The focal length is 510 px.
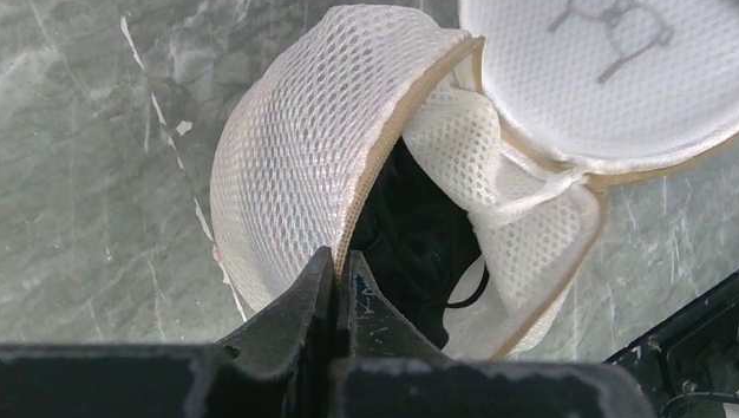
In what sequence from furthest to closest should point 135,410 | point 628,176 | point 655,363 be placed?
1. point 655,363
2. point 628,176
3. point 135,410

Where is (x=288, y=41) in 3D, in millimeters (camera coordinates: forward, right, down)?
(286, -46, -95)

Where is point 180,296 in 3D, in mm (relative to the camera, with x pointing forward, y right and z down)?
(268, -100, 46)

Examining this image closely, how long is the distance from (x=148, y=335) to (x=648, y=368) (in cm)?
36.0

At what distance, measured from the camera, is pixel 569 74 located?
0.814 ft

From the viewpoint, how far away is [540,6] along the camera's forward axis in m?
0.249

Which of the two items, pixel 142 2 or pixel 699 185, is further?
pixel 699 185

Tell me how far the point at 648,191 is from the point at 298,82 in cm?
32.4

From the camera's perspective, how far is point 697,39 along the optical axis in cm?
21.7

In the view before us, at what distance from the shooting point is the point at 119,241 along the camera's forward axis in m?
0.256

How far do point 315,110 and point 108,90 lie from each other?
0.143 metres

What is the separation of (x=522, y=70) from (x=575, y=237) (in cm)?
9.1

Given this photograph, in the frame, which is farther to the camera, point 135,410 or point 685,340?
point 685,340

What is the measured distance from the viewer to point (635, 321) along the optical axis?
39.1 centimetres

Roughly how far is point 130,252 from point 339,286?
18.4cm

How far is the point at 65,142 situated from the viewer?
0.809ft

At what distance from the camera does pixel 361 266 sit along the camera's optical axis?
4.84 inches

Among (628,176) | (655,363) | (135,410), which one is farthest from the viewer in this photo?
(655,363)

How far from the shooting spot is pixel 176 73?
0.869 feet

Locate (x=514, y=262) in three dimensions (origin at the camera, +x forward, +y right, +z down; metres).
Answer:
(0.229, 0.065, 0.024)

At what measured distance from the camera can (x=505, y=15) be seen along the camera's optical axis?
259 mm

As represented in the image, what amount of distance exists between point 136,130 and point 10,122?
2.19 inches

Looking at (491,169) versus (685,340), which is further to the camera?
(685,340)
